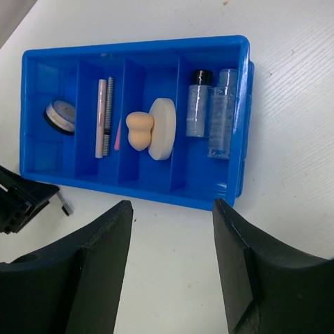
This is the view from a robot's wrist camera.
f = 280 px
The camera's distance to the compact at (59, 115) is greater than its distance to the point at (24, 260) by 0.369 meters.
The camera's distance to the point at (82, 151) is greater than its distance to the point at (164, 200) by 0.099 meters.
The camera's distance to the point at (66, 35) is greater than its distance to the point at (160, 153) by 0.129 meters.
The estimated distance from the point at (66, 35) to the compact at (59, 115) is 0.167 meters.
